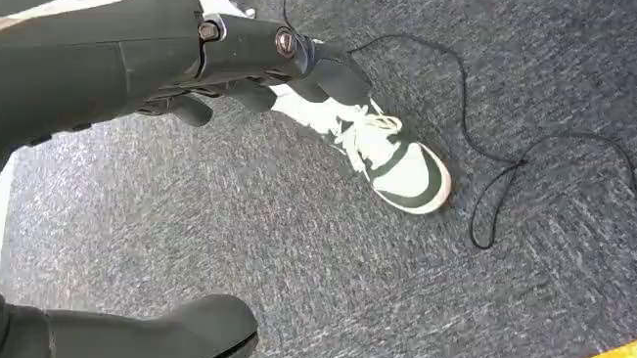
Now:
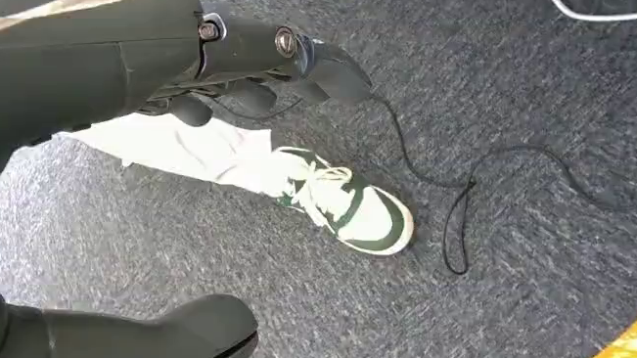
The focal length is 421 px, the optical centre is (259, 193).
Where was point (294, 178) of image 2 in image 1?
[342, 118]
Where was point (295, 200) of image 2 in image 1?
[338, 140]
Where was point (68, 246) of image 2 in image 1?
[123, 141]
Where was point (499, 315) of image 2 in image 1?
[509, 296]
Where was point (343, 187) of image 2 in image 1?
[390, 137]
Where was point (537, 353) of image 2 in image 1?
[535, 340]
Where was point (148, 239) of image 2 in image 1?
[194, 149]
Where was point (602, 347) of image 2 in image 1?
[602, 351]
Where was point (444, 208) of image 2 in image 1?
[486, 181]
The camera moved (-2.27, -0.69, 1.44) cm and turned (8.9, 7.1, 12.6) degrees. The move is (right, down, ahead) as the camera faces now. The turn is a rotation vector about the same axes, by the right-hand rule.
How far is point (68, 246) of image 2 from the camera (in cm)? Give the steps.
Match in image 1: (123, 141)
Lens distortion: small
Corrected for the turn = (123, 141) rotated by (-8.9, -7.1, -12.6) degrees = (62, 244)
Disparity in x = 62 - 68 = -6 px, too small to triangulate
Estimated depth: about 119.6 cm
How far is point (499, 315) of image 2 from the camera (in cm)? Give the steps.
Match in image 1: (509, 296)
Lens distortion: small
Corrected for the turn = (509, 296) rotated by (-8.9, -7.1, -12.6) degrees = (474, 307)
Disparity in x = 474 - 499 = -25 px
Pixels from centre = 474 - 259 = 215 px
Depth = (focal length * move right - pixels from centre * move ahead) / disparity = (421 * (-2.27) - 215 * 1.44) / (-25) = (-955.67 - 309.6) / (-25) = -1265.27 / (-25) = 50.6 cm
